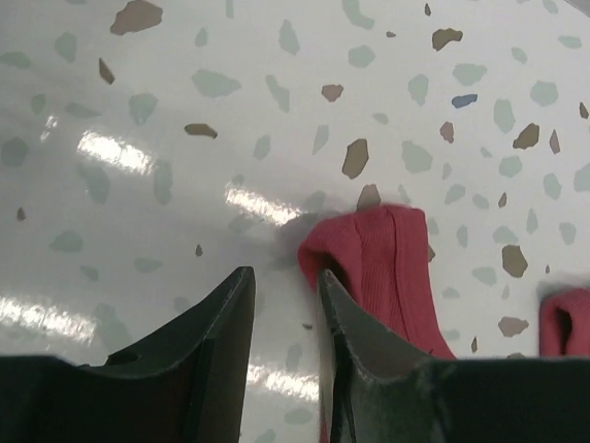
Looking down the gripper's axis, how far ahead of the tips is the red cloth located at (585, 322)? 0.017 meters.
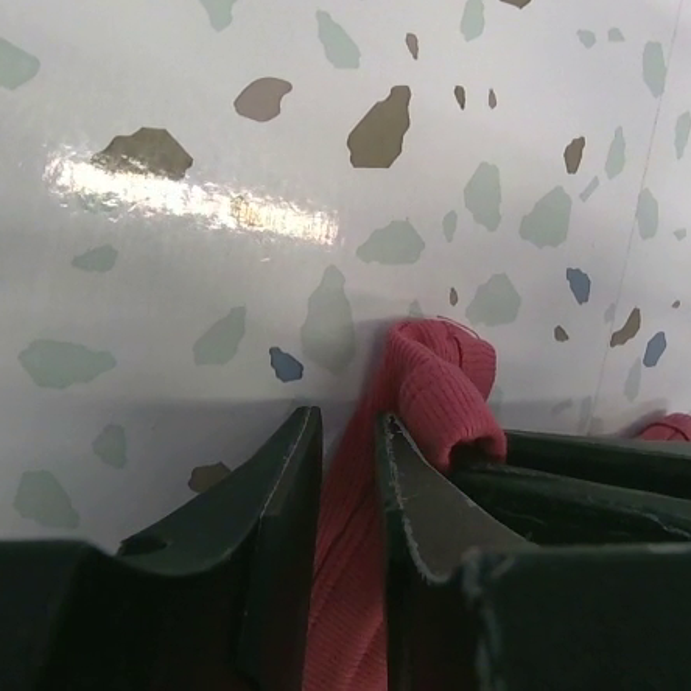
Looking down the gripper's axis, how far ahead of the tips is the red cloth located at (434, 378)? 0.007 meters.
